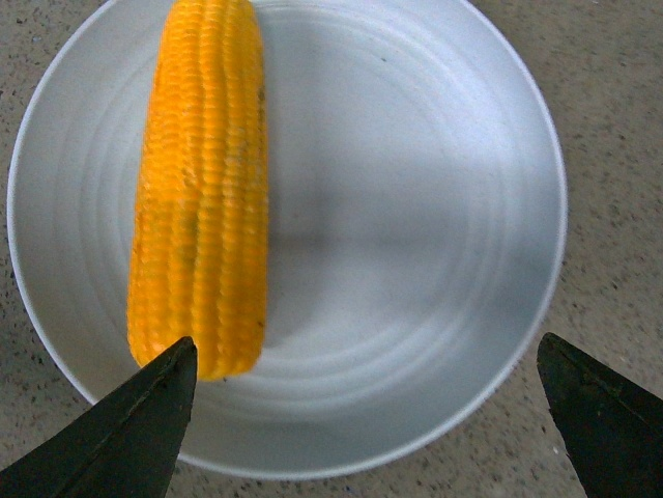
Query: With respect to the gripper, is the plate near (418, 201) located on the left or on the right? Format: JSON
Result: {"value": "right"}
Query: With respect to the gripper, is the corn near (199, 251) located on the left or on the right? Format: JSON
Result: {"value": "left"}
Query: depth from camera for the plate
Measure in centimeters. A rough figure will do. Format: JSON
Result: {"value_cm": 19}
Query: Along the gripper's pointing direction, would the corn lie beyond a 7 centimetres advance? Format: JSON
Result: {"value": false}
